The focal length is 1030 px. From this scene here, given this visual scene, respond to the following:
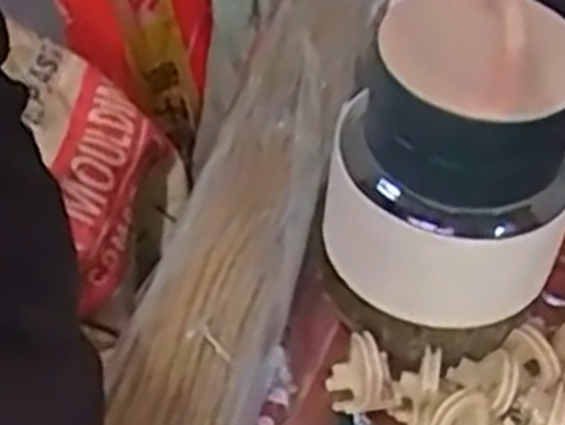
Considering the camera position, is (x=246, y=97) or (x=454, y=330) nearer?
(x=454, y=330)

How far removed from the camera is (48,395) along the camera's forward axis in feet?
0.817

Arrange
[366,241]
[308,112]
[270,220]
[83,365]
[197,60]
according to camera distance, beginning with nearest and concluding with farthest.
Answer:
[83,365]
[366,241]
[270,220]
[308,112]
[197,60]

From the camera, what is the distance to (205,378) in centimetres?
31.8

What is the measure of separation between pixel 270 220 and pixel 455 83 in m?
0.112

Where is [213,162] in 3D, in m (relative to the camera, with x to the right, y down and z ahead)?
(-0.025, -0.019, 0.388)

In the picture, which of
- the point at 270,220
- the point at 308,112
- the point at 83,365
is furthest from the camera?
the point at 308,112

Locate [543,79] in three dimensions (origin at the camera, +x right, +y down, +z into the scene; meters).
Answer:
(0.071, -0.036, 0.278)

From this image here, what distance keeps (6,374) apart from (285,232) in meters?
0.138

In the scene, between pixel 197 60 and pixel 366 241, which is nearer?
pixel 366 241

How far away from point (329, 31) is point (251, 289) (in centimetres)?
15.7

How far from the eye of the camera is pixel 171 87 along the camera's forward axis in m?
1.037

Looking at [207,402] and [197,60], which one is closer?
[207,402]

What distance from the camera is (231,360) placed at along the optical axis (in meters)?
0.325

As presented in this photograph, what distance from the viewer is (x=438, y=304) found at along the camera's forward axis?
12.16 inches

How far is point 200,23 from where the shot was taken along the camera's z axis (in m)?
0.945

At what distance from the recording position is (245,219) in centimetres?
36.7

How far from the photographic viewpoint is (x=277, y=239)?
1.178 ft

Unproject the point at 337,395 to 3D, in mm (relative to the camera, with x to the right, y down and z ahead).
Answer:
(18, 60, 337)

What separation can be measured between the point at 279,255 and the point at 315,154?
2.20 inches

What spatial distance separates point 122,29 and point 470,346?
2.352ft

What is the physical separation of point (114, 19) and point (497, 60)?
74.5 cm

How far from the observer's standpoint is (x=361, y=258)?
0.317 meters
